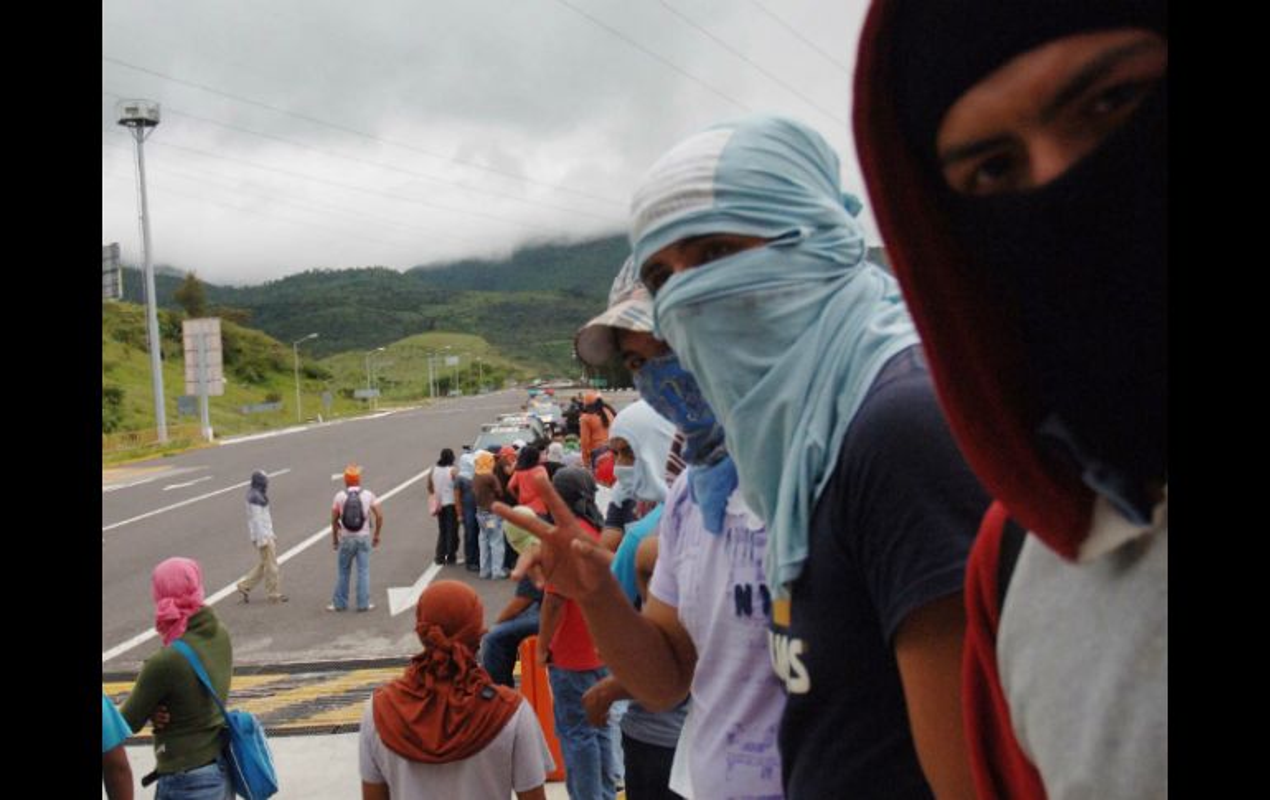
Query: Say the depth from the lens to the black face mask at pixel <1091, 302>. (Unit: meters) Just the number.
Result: 1.265
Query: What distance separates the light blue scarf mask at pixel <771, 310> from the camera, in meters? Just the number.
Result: 1.398
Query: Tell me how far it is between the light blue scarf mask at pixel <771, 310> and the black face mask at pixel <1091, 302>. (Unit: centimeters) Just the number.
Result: 29.1
